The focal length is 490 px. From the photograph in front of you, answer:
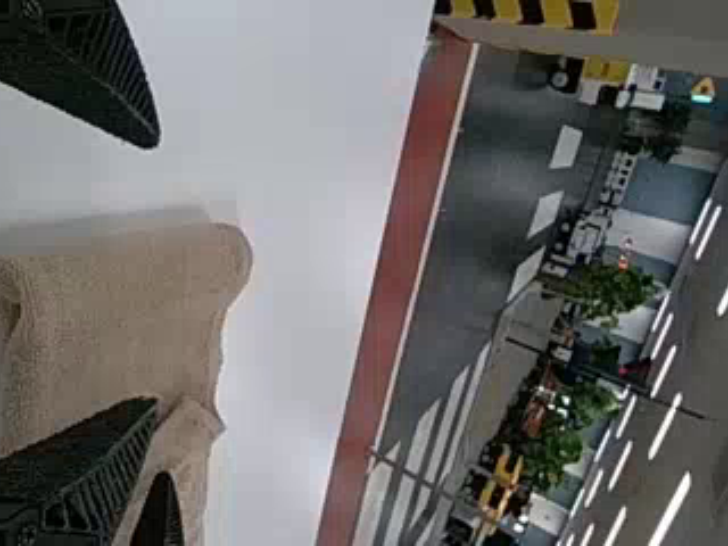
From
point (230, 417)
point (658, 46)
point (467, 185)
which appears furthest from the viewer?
point (467, 185)

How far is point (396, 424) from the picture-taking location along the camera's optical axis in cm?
424.8

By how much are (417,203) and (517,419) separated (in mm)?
9582

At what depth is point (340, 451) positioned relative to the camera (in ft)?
11.003

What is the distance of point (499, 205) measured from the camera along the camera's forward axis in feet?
15.829

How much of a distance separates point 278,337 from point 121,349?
8.47 inches

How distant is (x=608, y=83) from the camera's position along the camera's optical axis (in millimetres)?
4321

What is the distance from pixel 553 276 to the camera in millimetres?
8617

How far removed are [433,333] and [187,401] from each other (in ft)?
13.076

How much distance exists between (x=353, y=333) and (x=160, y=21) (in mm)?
451

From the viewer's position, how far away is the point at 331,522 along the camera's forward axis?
363.3 centimetres

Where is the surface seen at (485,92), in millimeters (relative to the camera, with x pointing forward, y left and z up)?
(3431, -847, 1261)

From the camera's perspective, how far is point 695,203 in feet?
43.391

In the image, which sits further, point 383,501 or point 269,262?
point 383,501

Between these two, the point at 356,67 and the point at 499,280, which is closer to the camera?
the point at 356,67

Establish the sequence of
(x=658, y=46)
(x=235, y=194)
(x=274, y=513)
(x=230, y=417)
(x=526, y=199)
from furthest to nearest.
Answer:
(x=526, y=199) → (x=658, y=46) → (x=274, y=513) → (x=230, y=417) → (x=235, y=194)

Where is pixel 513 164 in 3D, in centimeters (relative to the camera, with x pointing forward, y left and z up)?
(474.7, -143.0, 104.0)

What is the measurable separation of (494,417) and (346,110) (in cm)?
956.8

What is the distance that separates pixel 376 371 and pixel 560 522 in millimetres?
14633

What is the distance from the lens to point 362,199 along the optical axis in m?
0.560

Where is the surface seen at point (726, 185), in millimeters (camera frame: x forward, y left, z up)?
(11037, -8106, 1961)

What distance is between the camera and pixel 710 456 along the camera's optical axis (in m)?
5.419

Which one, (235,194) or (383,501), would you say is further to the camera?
(383,501)
